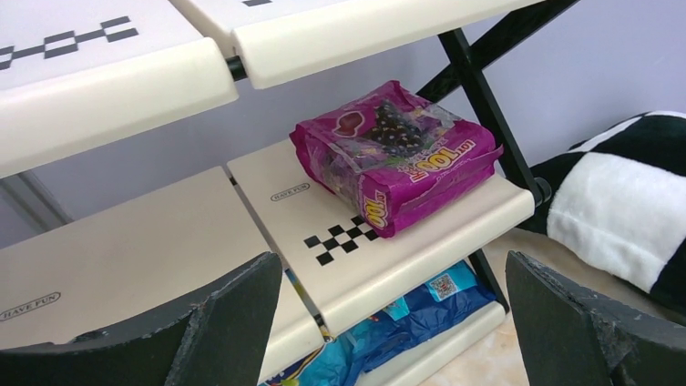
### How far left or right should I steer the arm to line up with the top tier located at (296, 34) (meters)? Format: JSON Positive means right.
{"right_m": -0.041}

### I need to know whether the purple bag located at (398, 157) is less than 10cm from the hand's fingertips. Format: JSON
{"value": false}

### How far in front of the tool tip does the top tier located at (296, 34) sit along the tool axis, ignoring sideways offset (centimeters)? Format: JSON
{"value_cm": 8.2}

